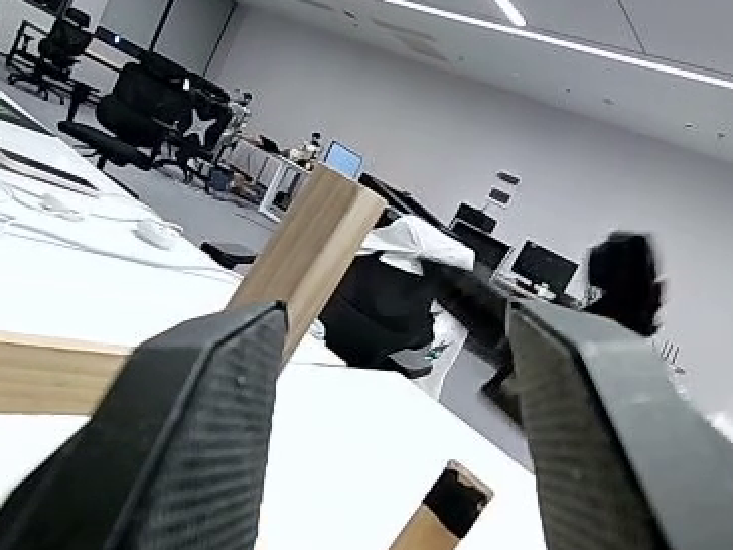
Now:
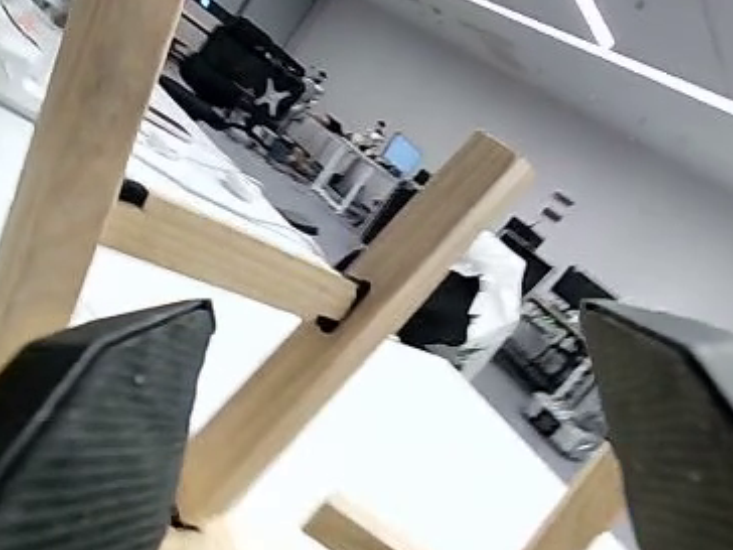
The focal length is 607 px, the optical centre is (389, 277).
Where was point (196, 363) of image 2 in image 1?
on the gripper
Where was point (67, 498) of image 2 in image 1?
on the gripper
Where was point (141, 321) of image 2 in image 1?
on the gripper
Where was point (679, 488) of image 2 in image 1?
on the gripper
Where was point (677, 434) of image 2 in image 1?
on the gripper
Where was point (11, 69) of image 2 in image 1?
out of view
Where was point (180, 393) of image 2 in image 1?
on the gripper
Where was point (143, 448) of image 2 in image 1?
on the gripper
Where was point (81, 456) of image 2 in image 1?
on the gripper
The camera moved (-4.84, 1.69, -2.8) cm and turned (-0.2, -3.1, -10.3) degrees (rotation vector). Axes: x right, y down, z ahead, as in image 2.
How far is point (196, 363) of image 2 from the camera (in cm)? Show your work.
In image 1: it moves with the camera, so can't triangulate
Depth by eye: about 9.2 cm
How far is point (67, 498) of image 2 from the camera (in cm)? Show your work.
In image 1: it moves with the camera, so can't triangulate
Depth by eye: about 6.0 cm
